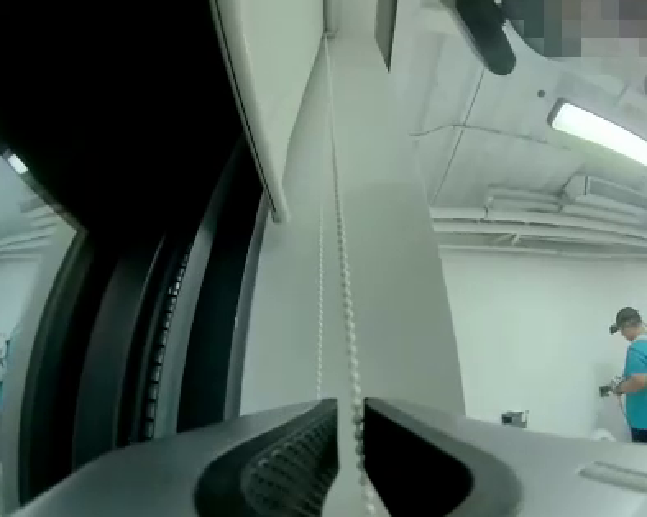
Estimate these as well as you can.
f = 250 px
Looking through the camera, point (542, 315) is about 1.78 m away.
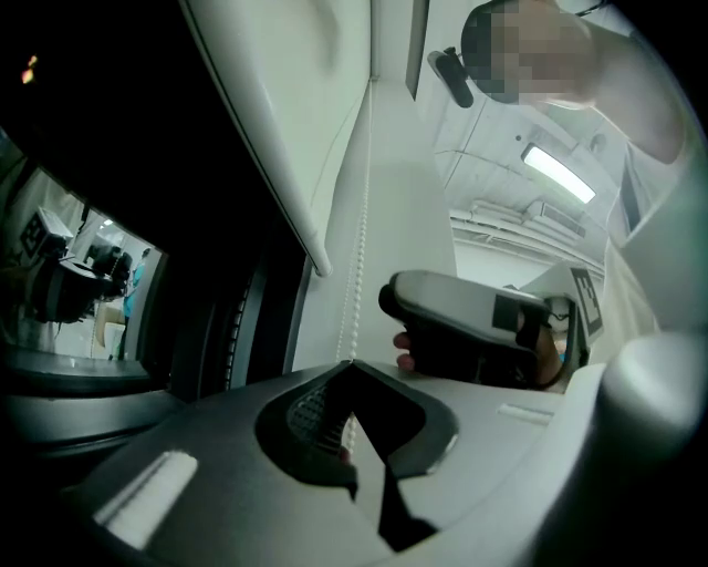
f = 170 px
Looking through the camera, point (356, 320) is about 0.22 m away.
